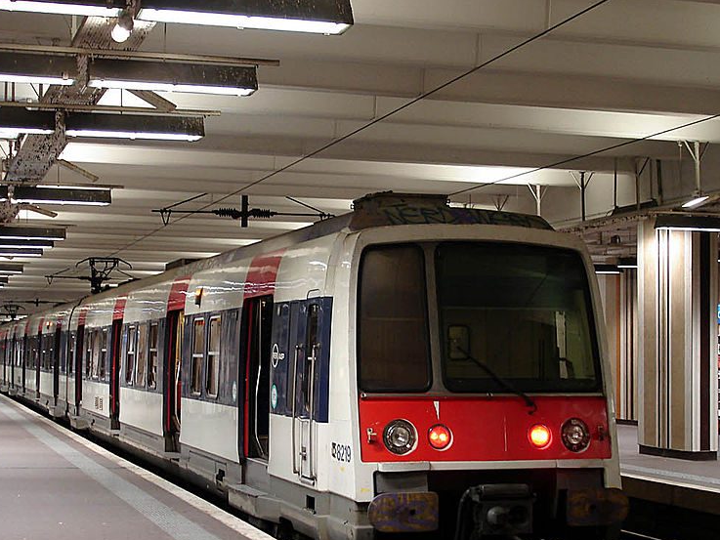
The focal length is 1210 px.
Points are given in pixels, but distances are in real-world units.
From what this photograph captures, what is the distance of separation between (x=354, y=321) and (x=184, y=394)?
5977 millimetres

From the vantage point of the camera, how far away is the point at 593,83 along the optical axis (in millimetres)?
15339

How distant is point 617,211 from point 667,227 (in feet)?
10.1

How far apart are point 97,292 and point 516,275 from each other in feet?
60.2

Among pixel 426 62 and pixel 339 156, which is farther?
pixel 339 156

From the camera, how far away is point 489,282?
9.56 meters

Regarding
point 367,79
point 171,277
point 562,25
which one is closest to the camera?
point 562,25

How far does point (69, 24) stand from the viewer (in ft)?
39.8

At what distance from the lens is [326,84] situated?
14146 millimetres

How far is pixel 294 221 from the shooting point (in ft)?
88.6

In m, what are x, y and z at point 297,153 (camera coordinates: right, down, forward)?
(-0.97, -1.80, 18.88)

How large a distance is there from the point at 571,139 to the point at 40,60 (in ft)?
35.5

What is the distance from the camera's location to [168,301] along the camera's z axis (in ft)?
54.9

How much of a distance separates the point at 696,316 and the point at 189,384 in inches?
367

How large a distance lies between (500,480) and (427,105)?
318 inches

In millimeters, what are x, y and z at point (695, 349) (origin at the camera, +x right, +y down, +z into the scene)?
(5443, 1290, 19889)

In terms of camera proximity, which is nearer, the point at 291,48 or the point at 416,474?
the point at 416,474

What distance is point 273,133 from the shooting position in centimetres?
1781

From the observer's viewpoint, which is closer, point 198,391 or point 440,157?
point 198,391

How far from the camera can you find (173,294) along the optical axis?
54.0 ft

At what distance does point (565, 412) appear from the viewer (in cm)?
942

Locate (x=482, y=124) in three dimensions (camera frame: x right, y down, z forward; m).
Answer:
(1.64, -1.96, 16.51)

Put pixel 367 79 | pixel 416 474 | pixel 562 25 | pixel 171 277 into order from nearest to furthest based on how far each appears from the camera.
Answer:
pixel 416 474, pixel 562 25, pixel 367 79, pixel 171 277
